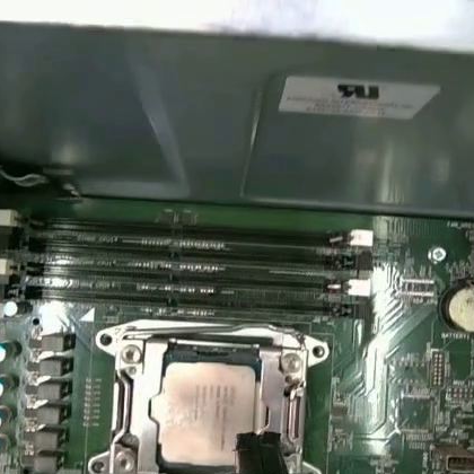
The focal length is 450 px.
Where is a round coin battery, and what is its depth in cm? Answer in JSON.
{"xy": [466, 306], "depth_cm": 20.1}
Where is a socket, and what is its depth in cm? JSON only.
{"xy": [210, 407], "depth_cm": 19.4}
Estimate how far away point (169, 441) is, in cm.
19.4
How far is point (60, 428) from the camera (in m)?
0.20
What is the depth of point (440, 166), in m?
0.14
